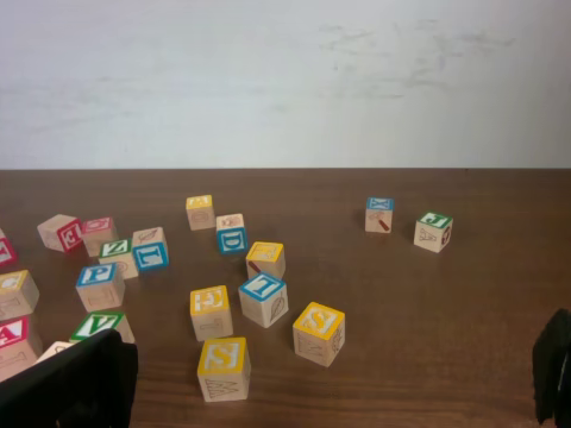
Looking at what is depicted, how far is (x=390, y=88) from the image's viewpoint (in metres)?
0.574

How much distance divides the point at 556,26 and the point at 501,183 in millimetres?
227

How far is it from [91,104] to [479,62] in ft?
1.997

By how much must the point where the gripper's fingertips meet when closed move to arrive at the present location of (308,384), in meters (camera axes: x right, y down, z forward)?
(0.011, 0.094, 0.194)

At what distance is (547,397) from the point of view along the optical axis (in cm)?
8.3

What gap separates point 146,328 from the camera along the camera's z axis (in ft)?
1.163

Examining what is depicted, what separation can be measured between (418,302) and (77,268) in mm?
366

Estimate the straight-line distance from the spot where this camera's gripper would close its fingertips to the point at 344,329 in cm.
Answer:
21.9

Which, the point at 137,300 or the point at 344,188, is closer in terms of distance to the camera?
the point at 137,300

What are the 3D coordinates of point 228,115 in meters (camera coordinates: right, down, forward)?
(-0.089, -0.158, 0.628)

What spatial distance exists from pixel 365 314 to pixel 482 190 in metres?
0.319

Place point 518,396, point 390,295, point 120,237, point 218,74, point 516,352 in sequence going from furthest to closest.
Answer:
point 218,74 → point 120,237 → point 390,295 → point 516,352 → point 518,396

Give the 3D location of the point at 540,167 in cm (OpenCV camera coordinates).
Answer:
(42.1, -7.8, 60.3)

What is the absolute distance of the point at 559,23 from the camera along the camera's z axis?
19.61 inches

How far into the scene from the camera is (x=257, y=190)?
23.28 inches

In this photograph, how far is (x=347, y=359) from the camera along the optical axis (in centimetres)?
30.7

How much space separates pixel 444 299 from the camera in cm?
35.9

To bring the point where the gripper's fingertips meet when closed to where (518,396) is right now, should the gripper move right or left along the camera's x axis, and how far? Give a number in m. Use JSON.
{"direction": "right", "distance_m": 0.160}

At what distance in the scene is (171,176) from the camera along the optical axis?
25.96 inches

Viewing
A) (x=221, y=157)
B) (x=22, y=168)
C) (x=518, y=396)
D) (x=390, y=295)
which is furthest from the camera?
(x=22, y=168)

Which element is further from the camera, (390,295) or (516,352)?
(390,295)

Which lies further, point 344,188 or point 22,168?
point 22,168

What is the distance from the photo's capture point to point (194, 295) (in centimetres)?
34.0

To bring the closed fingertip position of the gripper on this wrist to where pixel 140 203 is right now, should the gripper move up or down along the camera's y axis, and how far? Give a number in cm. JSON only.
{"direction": "up", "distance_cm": 4.9}

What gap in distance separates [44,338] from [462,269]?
40.3cm

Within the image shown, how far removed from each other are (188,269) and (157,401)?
0.160 meters

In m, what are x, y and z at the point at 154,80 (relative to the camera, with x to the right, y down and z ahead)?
(-0.203, -0.208, 0.615)
